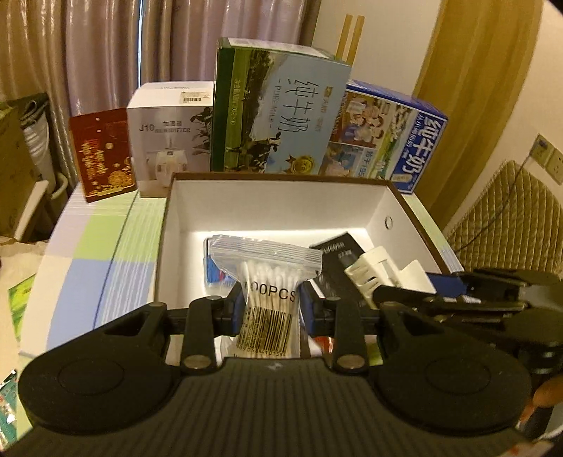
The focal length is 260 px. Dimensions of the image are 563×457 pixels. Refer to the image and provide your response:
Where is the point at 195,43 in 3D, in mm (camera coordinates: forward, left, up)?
(963, 366, 833)

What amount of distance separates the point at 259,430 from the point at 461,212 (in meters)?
1.139

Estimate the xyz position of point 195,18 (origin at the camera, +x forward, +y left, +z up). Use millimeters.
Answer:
(871, 358, 923)

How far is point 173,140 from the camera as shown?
0.374 metres

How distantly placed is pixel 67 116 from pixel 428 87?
1.549 metres

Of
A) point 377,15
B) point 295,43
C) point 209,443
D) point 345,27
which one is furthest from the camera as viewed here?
point 295,43

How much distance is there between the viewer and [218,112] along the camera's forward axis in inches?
14.11

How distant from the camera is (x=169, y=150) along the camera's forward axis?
38.6 centimetres

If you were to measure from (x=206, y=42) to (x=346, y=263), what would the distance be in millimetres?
1169

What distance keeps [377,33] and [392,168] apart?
45.5cm

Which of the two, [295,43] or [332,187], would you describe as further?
[295,43]

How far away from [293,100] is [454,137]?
1.899 feet

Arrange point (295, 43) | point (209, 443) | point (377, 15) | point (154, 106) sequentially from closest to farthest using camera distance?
point (209, 443)
point (154, 106)
point (377, 15)
point (295, 43)

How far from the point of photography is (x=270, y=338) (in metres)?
0.125

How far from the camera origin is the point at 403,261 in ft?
1.224

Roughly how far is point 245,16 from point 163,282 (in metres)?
1.193

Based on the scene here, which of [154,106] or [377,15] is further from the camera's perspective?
[377,15]

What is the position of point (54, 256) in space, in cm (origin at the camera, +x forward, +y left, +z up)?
(31.1, 35.7, -5.3)

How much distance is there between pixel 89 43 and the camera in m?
0.781

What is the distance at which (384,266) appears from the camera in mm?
186

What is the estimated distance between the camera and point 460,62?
17.64 inches

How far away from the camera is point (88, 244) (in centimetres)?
34.6

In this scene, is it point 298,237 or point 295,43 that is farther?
point 295,43
